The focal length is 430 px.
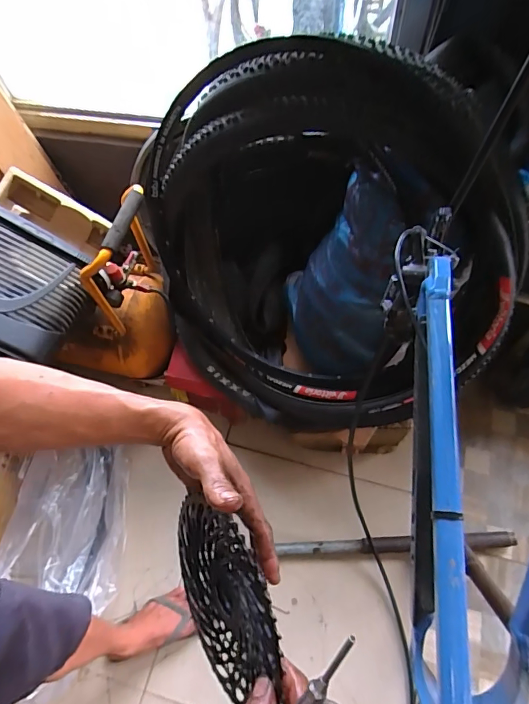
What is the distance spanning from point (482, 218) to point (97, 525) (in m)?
1.092

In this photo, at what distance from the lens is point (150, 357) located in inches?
44.30

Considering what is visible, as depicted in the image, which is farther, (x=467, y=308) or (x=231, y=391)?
(x=231, y=391)

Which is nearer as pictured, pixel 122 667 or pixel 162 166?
pixel 162 166

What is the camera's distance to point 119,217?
805 millimetres

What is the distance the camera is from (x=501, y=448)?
1.193 meters

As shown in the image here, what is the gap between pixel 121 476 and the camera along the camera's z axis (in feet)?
3.969

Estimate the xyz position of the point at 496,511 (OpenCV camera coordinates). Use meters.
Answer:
(0.619, 0.427, 1.140)

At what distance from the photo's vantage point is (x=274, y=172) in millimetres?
941

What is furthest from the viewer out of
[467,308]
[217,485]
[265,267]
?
[265,267]

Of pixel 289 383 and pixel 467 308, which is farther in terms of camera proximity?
pixel 289 383

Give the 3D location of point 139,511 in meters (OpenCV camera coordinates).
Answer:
(-0.359, 0.461, 1.253)

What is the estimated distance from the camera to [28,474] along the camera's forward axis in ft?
3.629

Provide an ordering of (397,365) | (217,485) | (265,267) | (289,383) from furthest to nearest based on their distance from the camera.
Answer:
(265,267) → (289,383) → (397,365) → (217,485)

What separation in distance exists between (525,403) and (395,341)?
645 millimetres

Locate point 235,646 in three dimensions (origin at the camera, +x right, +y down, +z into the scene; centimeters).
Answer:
(-2.7, 27.8, 40.9)

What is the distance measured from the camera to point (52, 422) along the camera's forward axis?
1.271 ft

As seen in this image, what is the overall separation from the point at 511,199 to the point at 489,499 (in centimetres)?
86.1

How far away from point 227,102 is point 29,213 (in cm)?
47.0

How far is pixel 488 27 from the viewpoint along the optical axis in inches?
25.87

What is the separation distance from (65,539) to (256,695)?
872 millimetres

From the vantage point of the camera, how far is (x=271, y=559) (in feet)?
1.337

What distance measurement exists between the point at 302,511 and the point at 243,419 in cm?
30.2
